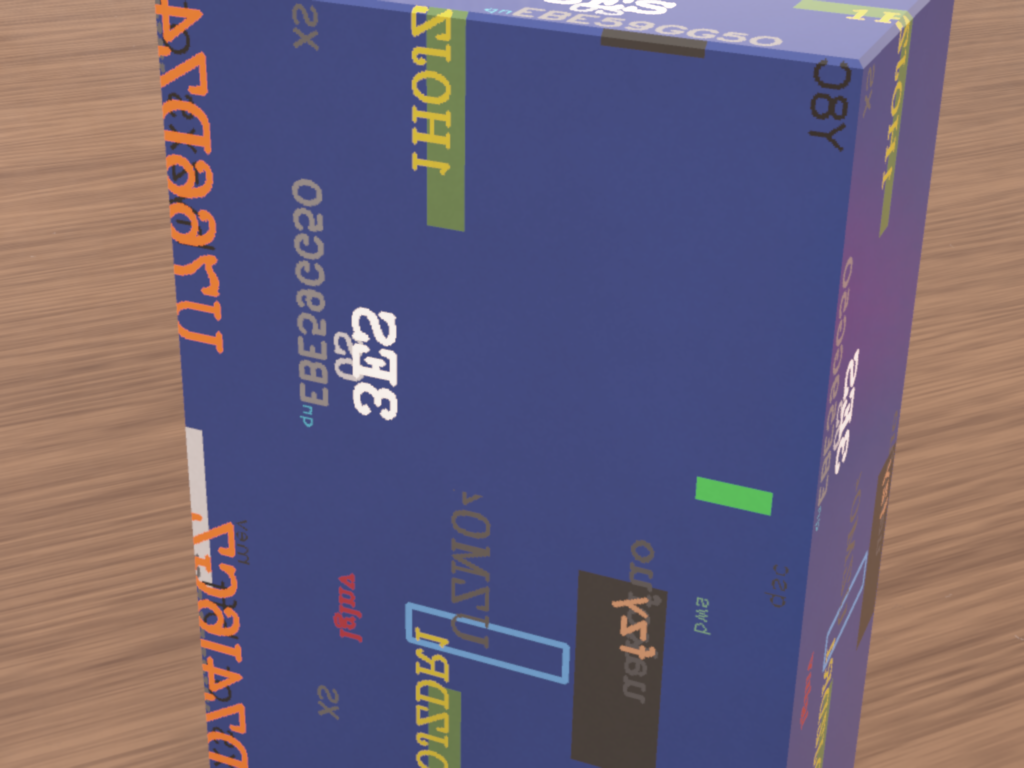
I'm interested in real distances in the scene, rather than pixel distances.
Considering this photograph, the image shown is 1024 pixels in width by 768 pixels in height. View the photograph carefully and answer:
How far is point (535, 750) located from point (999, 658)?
0.163m

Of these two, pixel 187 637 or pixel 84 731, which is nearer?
pixel 84 731

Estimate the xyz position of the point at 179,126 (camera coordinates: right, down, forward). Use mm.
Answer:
(-45, -35, 229)

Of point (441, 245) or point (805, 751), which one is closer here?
point (441, 245)

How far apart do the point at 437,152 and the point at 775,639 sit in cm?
7.7

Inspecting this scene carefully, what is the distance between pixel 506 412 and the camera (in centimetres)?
22.6

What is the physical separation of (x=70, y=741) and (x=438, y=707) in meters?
0.120

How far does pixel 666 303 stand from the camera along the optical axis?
8.26 inches

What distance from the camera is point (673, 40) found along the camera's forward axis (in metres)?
0.197

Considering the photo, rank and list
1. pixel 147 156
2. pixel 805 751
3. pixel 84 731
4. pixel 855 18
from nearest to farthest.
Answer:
pixel 855 18
pixel 805 751
pixel 84 731
pixel 147 156

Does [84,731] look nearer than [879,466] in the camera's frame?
No

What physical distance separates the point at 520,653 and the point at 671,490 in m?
0.037

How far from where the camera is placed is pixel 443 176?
0.707 feet

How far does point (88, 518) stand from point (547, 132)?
0.247 meters

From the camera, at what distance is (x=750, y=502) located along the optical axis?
216mm

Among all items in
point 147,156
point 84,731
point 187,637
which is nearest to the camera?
point 84,731

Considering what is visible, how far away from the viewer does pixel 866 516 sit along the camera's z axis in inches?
9.98

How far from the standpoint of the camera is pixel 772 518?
216mm

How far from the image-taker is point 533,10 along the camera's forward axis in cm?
20.7

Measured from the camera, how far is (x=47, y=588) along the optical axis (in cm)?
39.1

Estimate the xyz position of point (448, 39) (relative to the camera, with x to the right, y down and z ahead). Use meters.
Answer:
(-0.008, -0.042, 0.208)

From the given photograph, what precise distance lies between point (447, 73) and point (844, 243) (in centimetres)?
5.3

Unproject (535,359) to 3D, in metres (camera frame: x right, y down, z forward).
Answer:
(0.003, -0.003, 0.221)
